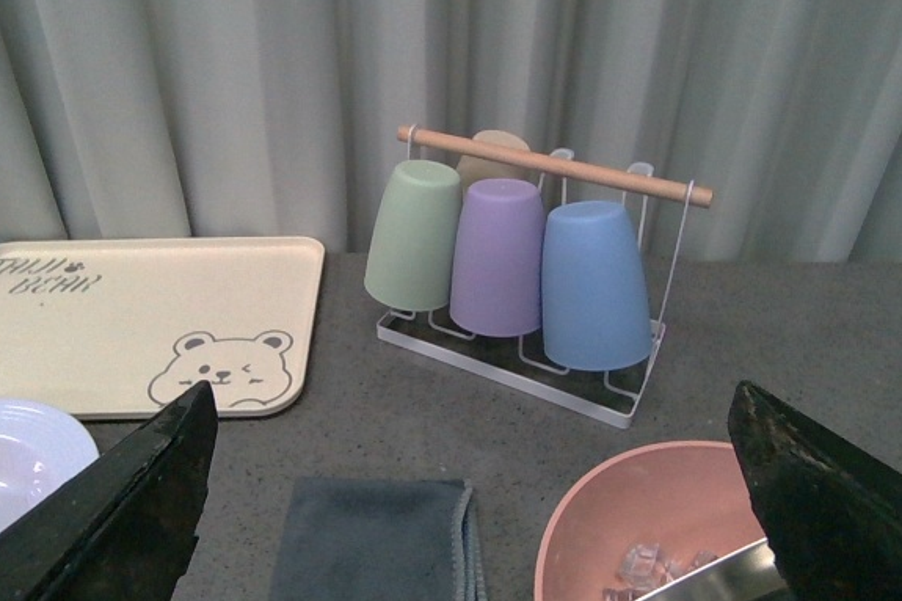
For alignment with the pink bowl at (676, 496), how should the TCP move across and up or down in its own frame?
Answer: 0.137 m to the right, then 0.213 m down.
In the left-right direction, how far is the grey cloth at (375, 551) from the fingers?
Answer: 0.029 m to the left.
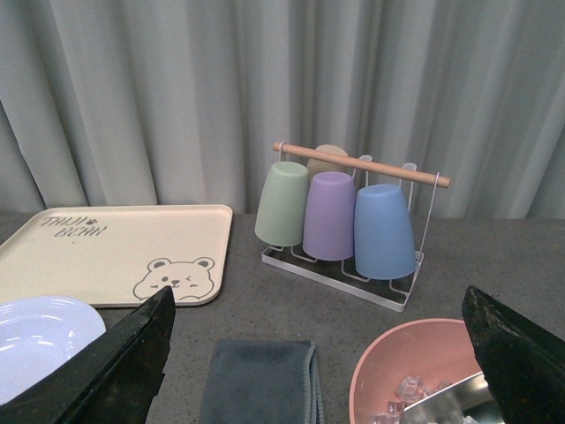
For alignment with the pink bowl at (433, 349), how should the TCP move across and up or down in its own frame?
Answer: 0.138 m to the right, then 0.213 m down.
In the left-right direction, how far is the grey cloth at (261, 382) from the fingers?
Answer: 0.031 m to the left.
